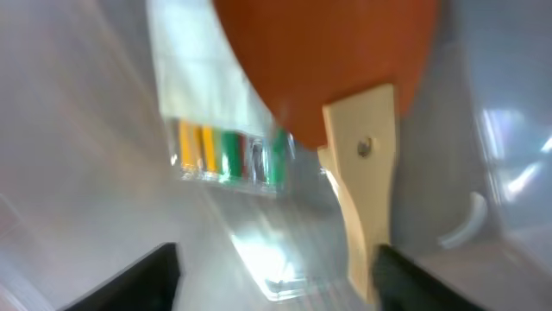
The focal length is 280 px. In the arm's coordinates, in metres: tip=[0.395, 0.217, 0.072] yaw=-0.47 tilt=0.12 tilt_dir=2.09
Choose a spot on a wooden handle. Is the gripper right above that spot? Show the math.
Wooden handle: pixel (357, 158)
Where the gripper would land: (287, 164)
Gap right in the image ≈ 0.035 m
Gap up in the image ≈ 0.018 m
Image right, in the arm's axes = (cos(yaw), sin(yaw)) = (cos(-0.47), sin(-0.47)) = (0.892, -0.453)
Image up, in the arm's axes = (-sin(yaw), cos(yaw)) = (0.453, 0.892)
Move = gap right * image right + gap up * image up = 0.035 * (0.892, -0.453) + 0.018 * (0.453, 0.892) = (0.039, 0.000) m
Goal = tip + move = (0.395, 0.217) + (0.039, 0.000) = (0.434, 0.217) m
Distance to move = sqrt(0.039^2 + 0.000^2) = 0.039 m
Lined up (within 0.02 m)? 0.039 >= 0.02, so no
